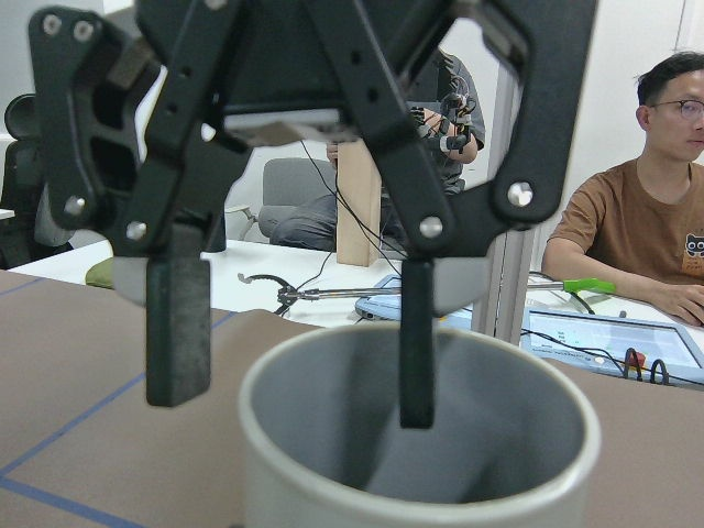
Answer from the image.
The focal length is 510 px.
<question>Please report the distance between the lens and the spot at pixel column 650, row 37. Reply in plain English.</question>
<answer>The z-distance from the camera to the spot at pixel column 650, row 37 is 214.2 centimetres.</answer>
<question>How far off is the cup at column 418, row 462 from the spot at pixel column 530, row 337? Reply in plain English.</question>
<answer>The distance from the spot at pixel column 530, row 337 to the cup at column 418, row 462 is 81.6 centimetres.</answer>
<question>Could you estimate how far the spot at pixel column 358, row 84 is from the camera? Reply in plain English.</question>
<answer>Seen from the camera, the spot at pixel column 358, row 84 lies at a depth of 11.2 centimetres.</answer>
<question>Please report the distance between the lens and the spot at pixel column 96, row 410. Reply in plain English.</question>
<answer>The z-distance from the camera to the spot at pixel column 96, row 410 is 54.8 centimetres.</answer>
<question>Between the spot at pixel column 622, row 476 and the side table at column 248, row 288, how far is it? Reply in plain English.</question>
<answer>The 3D distance between the side table at column 248, row 288 and the spot at pixel column 622, row 476 comes to 88.9 centimetres.</answer>
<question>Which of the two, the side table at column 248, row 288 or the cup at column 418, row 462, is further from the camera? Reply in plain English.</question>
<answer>As for the side table at column 248, row 288 and the cup at column 418, row 462, the farther away is the side table.</answer>
